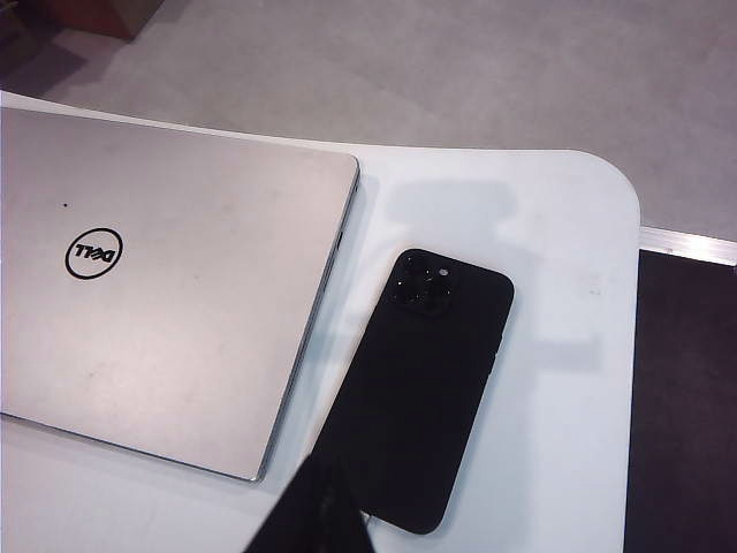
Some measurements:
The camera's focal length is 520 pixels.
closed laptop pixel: (x=160, y=301)
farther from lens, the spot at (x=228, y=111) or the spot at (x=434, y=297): the spot at (x=228, y=111)
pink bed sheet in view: nope
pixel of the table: (x=553, y=242)
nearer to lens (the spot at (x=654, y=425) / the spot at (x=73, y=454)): the spot at (x=73, y=454)
